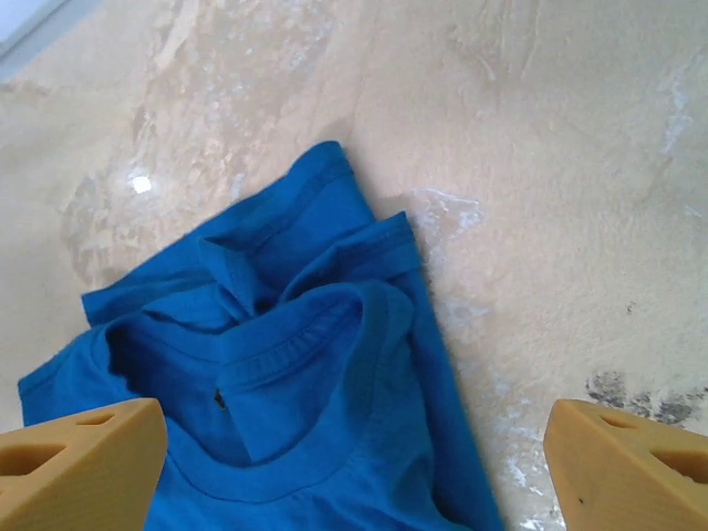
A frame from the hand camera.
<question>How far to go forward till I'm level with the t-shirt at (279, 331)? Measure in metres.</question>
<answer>0.077 metres</answer>
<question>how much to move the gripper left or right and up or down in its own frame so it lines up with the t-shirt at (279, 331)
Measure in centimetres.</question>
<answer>left 3.1 centimetres and down 3.2 centimetres</answer>
